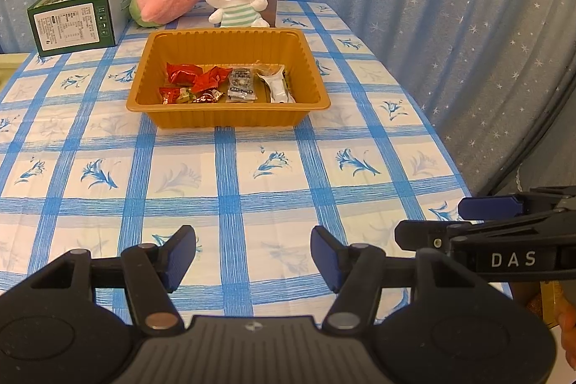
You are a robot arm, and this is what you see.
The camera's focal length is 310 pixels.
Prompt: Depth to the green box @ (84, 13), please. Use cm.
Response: 53.3 cm

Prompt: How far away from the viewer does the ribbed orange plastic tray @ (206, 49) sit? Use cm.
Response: 53.2 cm

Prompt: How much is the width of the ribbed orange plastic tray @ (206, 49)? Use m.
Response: 0.273 m

